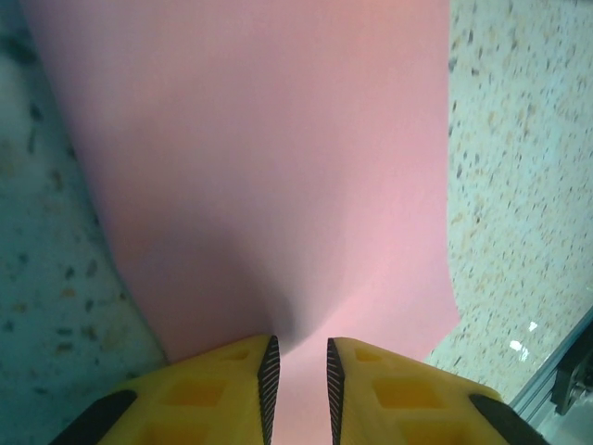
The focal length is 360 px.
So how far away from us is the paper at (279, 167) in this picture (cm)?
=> About 7.8 centimetres
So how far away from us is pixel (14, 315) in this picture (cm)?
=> About 5.8 centimetres
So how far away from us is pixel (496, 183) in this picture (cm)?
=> About 13.4 centimetres
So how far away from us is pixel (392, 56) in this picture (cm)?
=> About 8.6 centimetres
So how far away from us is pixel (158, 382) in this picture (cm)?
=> About 6.6 centimetres
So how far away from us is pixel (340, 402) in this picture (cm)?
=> About 7.5 centimetres
